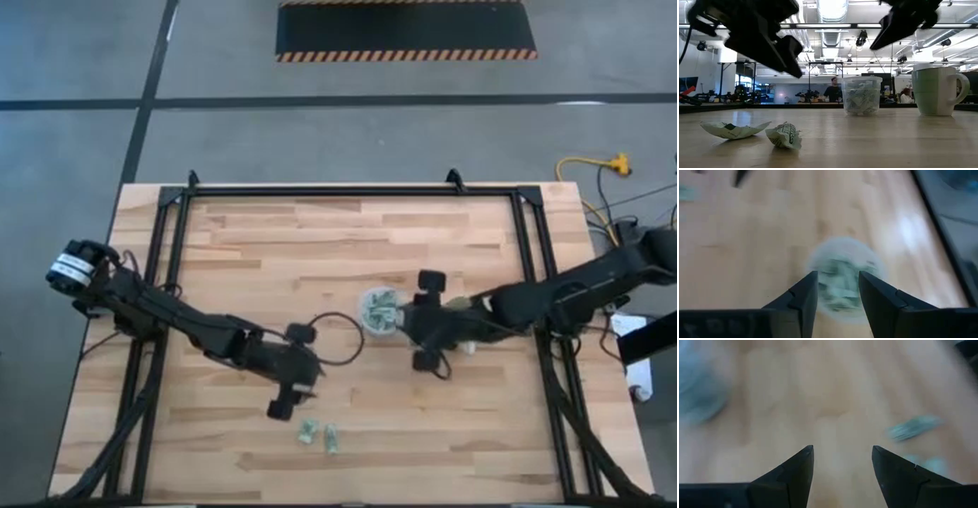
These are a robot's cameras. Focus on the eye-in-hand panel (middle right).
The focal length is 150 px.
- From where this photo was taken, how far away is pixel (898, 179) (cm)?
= 47.9
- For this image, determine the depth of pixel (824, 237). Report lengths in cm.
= 29.2
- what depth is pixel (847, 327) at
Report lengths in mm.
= 237
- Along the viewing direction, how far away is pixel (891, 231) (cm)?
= 36.5
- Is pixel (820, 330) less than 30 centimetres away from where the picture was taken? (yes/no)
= Yes
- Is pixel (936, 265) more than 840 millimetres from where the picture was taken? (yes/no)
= No
